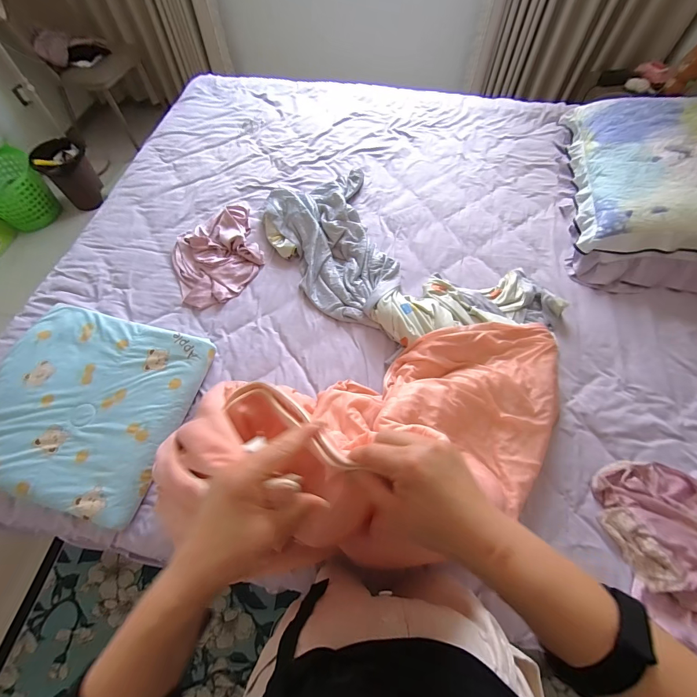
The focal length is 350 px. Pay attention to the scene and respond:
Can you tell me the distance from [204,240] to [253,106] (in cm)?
86.1

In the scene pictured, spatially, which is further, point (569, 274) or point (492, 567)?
point (569, 274)

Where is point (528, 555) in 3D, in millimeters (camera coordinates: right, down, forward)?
(132, 151, 252)

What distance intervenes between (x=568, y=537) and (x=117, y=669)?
85.2 centimetres

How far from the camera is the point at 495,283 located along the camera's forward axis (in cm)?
109.2

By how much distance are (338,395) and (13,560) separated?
1.641 metres

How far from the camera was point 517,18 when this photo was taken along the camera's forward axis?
5.805 ft

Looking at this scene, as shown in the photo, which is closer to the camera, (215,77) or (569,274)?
(569,274)

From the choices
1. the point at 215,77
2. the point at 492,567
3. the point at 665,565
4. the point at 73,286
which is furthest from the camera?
the point at 215,77

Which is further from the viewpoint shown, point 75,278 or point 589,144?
point 589,144

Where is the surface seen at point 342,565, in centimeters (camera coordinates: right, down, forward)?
(-1.3, 45.6, 72.7)

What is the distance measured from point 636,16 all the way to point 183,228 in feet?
7.765

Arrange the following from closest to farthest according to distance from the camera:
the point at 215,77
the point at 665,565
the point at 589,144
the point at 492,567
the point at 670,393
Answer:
the point at 492,567 < the point at 665,565 < the point at 670,393 < the point at 589,144 < the point at 215,77

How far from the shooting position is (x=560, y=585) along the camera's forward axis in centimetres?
24.0

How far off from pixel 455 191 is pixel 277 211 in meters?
0.671

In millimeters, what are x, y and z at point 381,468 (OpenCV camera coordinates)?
(28, 99, 286)

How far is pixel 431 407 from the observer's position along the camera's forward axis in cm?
78.6

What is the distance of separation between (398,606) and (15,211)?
2.653 m

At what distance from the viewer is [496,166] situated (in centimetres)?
135.7

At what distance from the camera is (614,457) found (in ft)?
2.736

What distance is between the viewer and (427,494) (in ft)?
0.889

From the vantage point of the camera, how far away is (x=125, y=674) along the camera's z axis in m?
0.233

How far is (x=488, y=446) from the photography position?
79.1 cm
